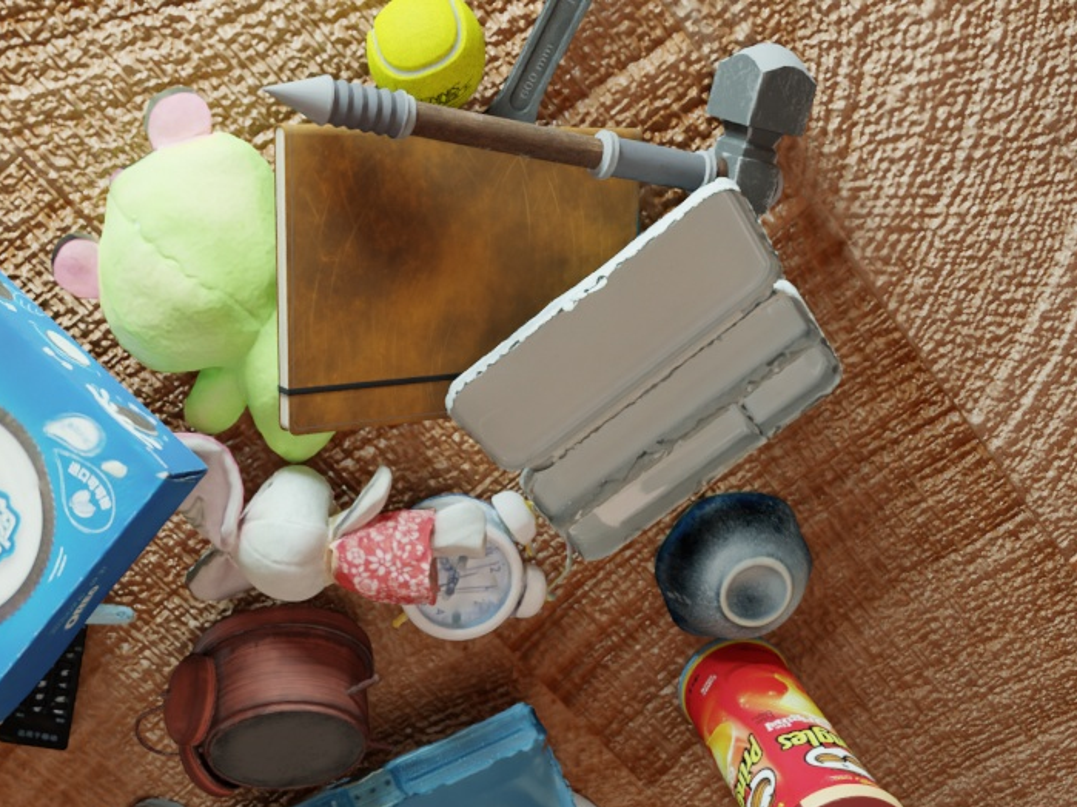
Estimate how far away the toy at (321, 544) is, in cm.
84.2
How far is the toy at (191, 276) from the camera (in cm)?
80.5
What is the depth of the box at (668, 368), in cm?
84.4
